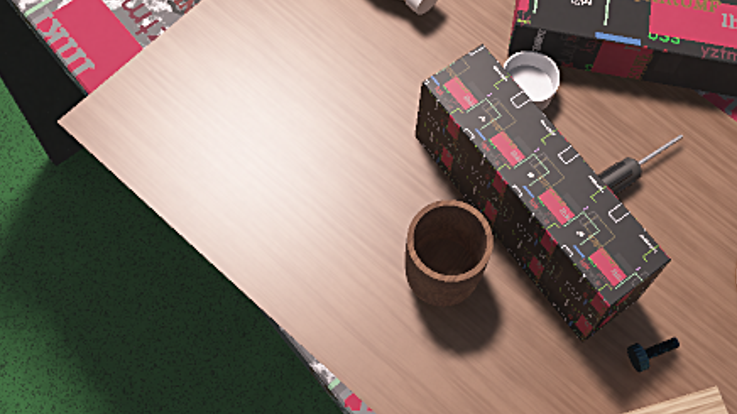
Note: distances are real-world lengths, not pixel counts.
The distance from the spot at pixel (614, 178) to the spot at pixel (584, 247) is 4.5 inches.
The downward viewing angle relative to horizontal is 68°.
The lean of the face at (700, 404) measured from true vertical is 90°.
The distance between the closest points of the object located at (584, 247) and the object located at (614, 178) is 0.8 inches.
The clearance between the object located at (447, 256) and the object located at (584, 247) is 0.8 inches.
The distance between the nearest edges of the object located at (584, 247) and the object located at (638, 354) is 0.9 inches.
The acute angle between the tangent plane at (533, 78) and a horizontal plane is 1°.
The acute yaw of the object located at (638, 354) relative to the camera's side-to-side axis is 21°.
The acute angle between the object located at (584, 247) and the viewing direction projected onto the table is 39°.
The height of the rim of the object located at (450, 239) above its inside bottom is 2.4 inches.
